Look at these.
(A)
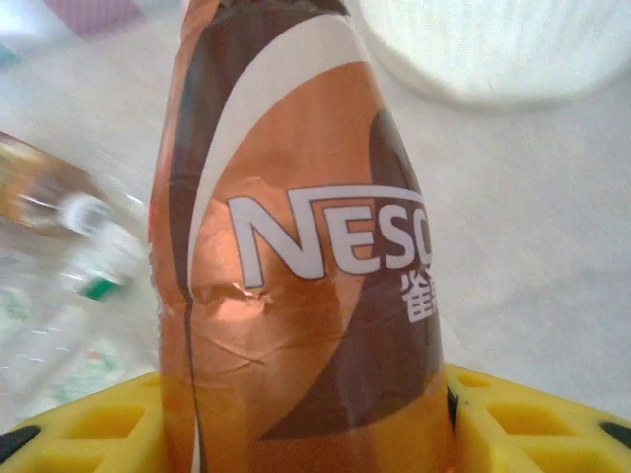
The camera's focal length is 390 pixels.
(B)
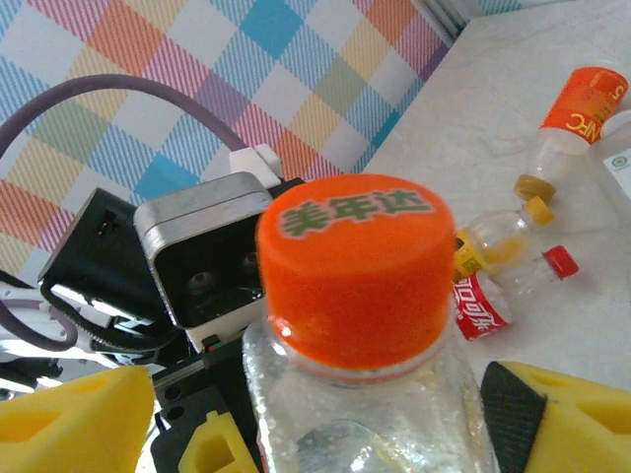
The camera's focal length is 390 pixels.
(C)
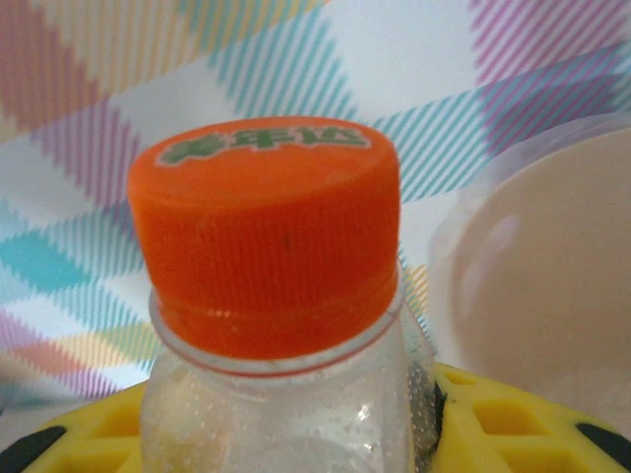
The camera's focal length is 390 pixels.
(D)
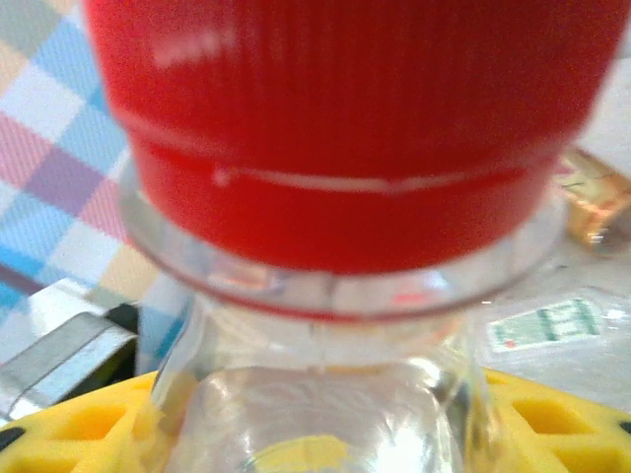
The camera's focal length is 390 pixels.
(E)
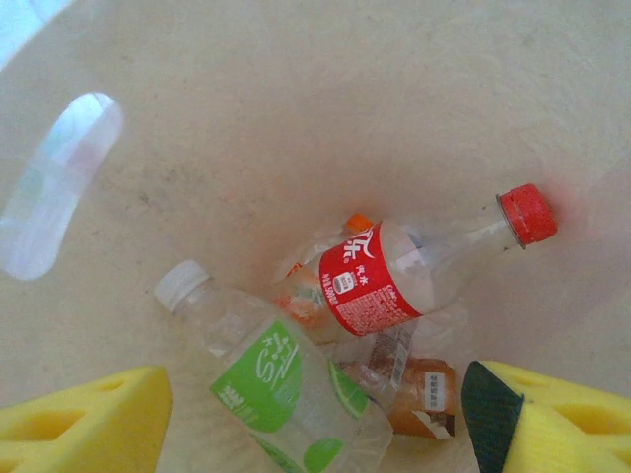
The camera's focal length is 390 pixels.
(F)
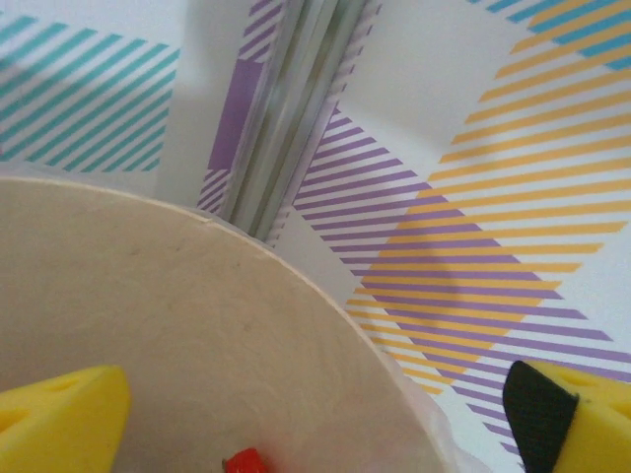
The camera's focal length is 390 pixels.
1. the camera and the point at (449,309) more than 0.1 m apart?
yes
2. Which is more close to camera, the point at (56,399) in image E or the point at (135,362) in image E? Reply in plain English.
From the camera's viewpoint, the closer of the point at (56,399) in image E and the point at (135,362) in image E is the point at (56,399) in image E.
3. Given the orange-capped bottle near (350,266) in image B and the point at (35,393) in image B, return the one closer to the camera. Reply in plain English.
Between the orange-capped bottle near (350,266) in image B and the point at (35,393) in image B, the one closer to the camera is the orange-capped bottle near (350,266) in image B.
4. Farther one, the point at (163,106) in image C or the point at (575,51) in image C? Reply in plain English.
Of the point at (163,106) in image C and the point at (575,51) in image C, the more distant from the viewpoint is the point at (163,106) in image C.
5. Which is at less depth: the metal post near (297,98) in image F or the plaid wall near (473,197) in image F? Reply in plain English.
Of the metal post near (297,98) in image F and the plaid wall near (473,197) in image F, nearest the camera position is the plaid wall.
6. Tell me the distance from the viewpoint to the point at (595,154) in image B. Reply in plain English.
In camera coordinates, the point at (595,154) in image B has a depth of 0.376 m.
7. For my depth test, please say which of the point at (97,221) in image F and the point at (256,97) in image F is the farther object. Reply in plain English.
Comparing the point at (97,221) in image F with the point at (256,97) in image F, the object at greater depth is the point at (256,97) in image F.
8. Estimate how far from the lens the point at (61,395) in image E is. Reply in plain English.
Relative to the camera, the point at (61,395) in image E sits at a depth of 0.074 m.
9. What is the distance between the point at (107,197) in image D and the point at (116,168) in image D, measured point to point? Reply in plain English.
The point at (116,168) in image D lies at a distance from the point at (107,197) in image D of about 0.052 m.
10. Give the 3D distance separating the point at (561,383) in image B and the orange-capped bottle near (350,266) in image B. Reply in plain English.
The direct distance between the point at (561,383) in image B and the orange-capped bottle near (350,266) in image B works out to 0.059 m.
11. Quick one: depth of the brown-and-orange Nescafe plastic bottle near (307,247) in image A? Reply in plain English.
Along the camera's viewing axis, the brown-and-orange Nescafe plastic bottle near (307,247) in image A is 0.060 m out.
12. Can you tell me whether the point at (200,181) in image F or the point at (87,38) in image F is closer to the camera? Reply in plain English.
For the point at (200,181) in image F versus the point at (87,38) in image F, closer to the camera is the point at (87,38) in image F.
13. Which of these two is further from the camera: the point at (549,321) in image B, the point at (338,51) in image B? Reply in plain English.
Of the two, the point at (549,321) in image B and the point at (338,51) in image B, the farther is the point at (338,51) in image B.
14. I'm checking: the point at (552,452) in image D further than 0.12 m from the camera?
no
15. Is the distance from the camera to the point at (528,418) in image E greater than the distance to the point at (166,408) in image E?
no
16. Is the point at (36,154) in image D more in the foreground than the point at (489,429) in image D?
no
